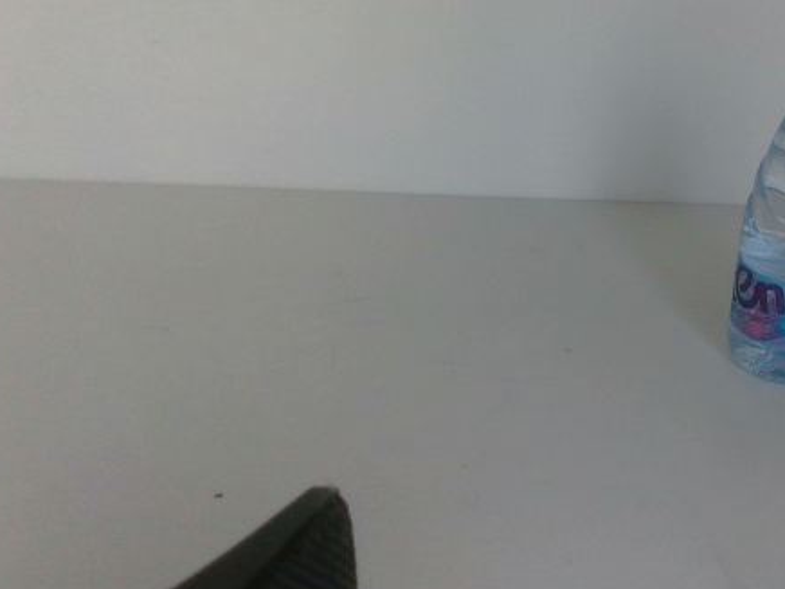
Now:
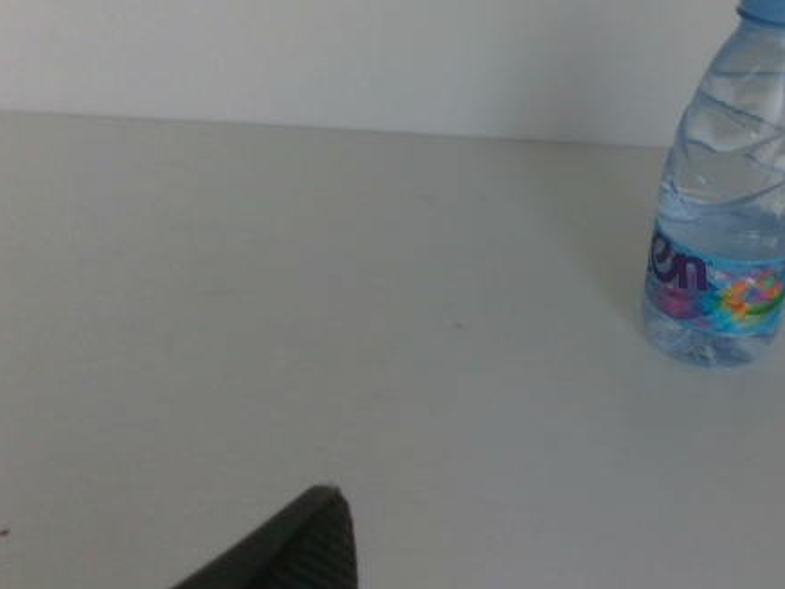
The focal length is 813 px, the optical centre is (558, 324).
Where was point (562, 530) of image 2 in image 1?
[664, 508]
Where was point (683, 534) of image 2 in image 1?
[768, 513]
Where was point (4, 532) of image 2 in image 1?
[219, 495]
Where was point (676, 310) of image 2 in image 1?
[758, 333]
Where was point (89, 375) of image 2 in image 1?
[273, 384]
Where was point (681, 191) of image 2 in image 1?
[761, 231]
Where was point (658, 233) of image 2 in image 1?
[741, 266]
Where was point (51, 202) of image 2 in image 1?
[230, 255]
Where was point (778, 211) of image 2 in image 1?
out of view
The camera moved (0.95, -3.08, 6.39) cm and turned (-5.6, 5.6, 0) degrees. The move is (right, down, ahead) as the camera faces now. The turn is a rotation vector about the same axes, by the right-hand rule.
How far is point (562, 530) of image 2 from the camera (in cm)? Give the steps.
In image 1: (664, 508)
Lens distortion: small
Corrected for the turn = (664, 508) rotated by (5.6, -5.6, 0) degrees = (583, 425)
Disparity in y = 425 − 530 = -105 px
Pixels from centre = 425 − 324 = 101 px
Depth = (focal length × move down − pixels from centre × move ahead) ÷ disparity = (813 × (-3.08) − 101 × 6.39) ÷ (-105) = (-2504.04 − 645.39) ÷ (-105) = -3149.43 ÷ (-105) = 30.0 cm
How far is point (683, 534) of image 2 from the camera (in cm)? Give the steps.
In image 1: (768, 513)
Lens distortion: small
Corrected for the turn = (768, 513) rotated by (5.6, -5.6, 0) degrees = (682, 428)
Disparity in y = 428 − 534 = -106 px
Pixels from centre = 428 − 324 = 104 px
Depth = (focal length × move down − pixels from centre × move ahead) ÷ disparity = (813 × (-3.08) − 104 × 6.39) ÷ (-106) = (-2504.04 − 664.56) ÷ (-106) = -3168.6 ÷ (-106) = 29.9 cm
